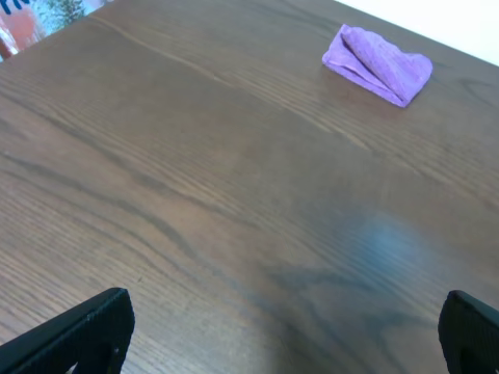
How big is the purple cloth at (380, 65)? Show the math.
Actual span ≈ 15.8 cm
Edge pixels: (334, 40), (422, 87)
Span in the image = √((422 − 334)² + (87 − 40)²) = 100 px
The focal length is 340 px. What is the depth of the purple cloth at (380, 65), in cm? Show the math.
Distance = focal length × actual span ÷ span in the image = 340 × 15.8 ÷ 100 = 53.7 cm
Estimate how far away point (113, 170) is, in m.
0.400
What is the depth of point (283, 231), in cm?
38.3
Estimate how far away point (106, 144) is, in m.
0.419
